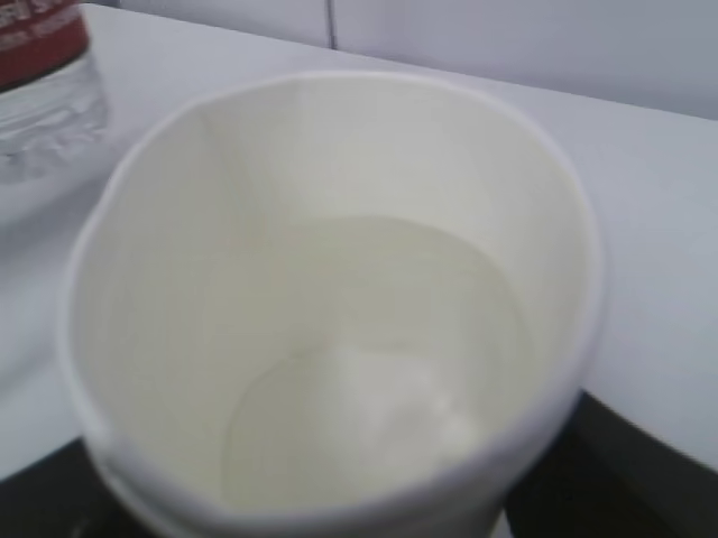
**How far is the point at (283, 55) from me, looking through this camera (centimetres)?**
approximately 44.9 cm

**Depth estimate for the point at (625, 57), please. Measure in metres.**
approximately 0.319 m

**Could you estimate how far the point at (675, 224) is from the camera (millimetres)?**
approximately 239 mm

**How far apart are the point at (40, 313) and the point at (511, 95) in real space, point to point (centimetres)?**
approximately 28.6 cm

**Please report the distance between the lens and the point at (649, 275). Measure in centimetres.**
approximately 21.9 cm

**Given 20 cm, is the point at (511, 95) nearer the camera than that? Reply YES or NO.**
NO

